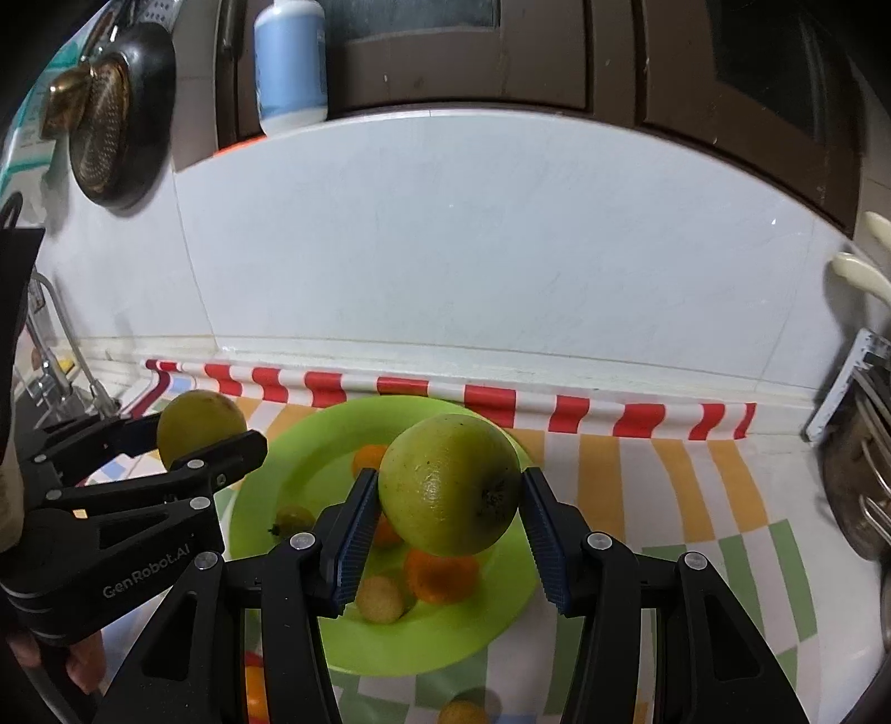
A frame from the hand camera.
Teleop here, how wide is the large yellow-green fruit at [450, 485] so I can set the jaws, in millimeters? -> 44 mm
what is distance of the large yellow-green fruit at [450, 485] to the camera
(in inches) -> 3.6 in
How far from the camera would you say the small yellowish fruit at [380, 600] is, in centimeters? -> 15.3 cm
